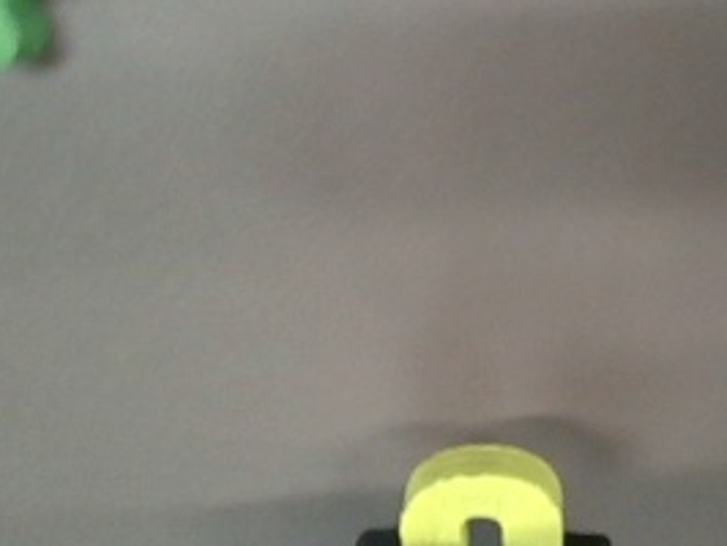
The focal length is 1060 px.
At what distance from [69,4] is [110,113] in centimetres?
1.6

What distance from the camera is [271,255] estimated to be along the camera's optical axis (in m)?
0.165

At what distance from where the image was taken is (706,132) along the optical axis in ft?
0.476

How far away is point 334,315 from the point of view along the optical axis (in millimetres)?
167

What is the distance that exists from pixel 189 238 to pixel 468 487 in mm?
57

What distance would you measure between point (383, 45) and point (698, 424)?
0.248 ft

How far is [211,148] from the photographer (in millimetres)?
161

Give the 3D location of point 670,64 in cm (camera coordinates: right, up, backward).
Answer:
(4.3, 2.9, -14.3)

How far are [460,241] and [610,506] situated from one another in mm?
51

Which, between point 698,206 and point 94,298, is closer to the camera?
point 698,206

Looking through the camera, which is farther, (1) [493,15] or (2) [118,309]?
(2) [118,309]

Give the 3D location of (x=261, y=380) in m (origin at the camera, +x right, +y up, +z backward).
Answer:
(-0.015, -0.017, -0.173)

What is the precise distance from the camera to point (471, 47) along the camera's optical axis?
5.82 inches

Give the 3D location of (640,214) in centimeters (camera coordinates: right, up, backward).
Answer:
(4.1, 0.9, -15.1)

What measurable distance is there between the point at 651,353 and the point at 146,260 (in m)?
0.078

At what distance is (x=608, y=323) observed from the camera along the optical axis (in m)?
0.158

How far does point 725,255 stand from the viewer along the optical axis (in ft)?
0.495

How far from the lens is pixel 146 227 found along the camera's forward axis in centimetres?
16.8

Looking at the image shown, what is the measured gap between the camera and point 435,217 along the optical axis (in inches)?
6.21

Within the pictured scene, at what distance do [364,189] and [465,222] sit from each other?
0.016 meters

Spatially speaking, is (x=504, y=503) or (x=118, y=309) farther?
(x=118, y=309)
